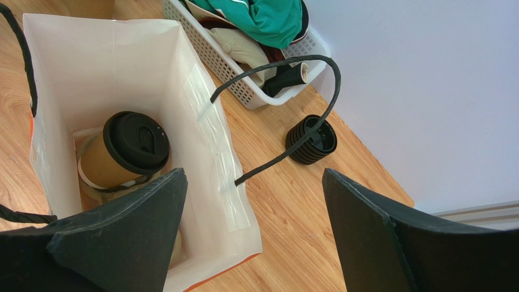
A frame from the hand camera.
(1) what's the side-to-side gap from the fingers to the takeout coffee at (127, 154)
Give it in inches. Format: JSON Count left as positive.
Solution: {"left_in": 6.0}
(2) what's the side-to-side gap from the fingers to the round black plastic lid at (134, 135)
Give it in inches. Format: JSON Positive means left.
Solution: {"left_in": 5.9}
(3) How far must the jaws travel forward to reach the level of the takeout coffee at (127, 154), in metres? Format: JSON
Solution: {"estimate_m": 0.105}
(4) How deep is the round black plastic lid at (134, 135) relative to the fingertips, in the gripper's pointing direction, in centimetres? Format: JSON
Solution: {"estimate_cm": 13.2}
